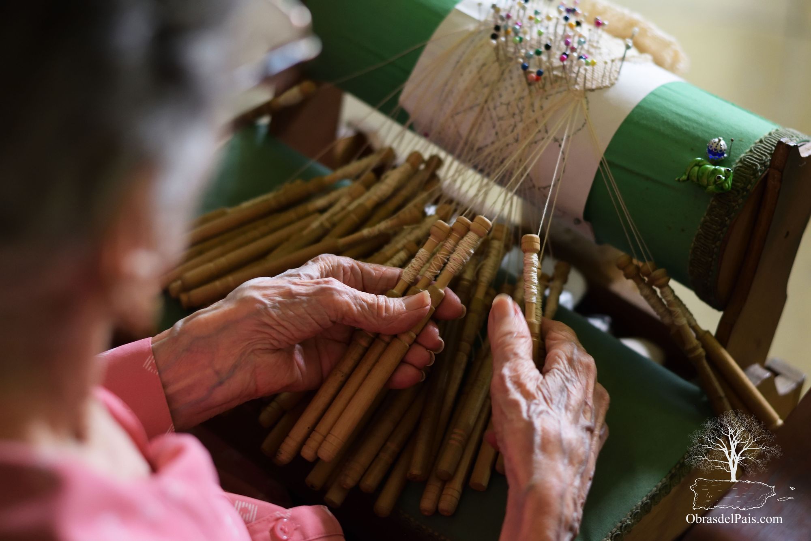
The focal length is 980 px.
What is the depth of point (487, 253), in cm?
65.1
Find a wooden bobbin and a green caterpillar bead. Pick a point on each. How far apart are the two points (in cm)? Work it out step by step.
Wooden bobbin: at (473, 319), depth ≈ 61.5 cm
Green caterpillar bead: at (708, 176), depth ≈ 58.0 cm
Offset in the image plane ≈ 16.2 cm
Depth offset = 61.5 − 58.0 = 3.5 cm
Straight-line distance = √(offset in the image plane² + depth offset²) = √(16.2² + 3.5²) = 16.6 cm
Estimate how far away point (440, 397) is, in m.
0.593
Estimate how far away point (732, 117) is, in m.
0.610
